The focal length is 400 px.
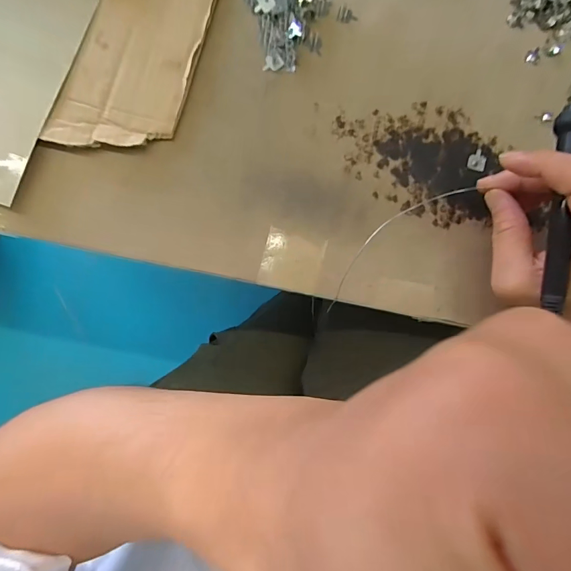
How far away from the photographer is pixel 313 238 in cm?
30.2

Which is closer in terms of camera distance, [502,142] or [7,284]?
[502,142]

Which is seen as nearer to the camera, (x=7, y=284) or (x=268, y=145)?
(x=268, y=145)

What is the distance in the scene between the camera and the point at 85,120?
0.291m

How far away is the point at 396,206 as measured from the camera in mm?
305

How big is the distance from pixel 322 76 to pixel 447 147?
0.371 feet

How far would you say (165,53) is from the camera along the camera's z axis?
29.8 cm

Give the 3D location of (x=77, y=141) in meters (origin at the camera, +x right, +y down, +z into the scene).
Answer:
(-0.151, -0.105, 0.286)

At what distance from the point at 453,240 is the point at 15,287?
3.926 ft

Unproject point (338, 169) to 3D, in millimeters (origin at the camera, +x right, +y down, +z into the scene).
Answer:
(41, -89, 305)

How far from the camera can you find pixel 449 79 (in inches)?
12.30

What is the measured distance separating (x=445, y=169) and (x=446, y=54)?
0.093m

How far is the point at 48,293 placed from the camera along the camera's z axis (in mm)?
1143

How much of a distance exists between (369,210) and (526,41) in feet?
0.621

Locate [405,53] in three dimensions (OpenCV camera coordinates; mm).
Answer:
(95, -183, 313)

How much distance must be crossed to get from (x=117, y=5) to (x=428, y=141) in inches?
10.15

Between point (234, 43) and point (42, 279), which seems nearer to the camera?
point (234, 43)

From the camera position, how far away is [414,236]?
30.5cm

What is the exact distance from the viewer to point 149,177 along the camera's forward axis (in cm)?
29.4

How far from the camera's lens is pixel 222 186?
30.0 centimetres

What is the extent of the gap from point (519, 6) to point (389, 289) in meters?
0.252
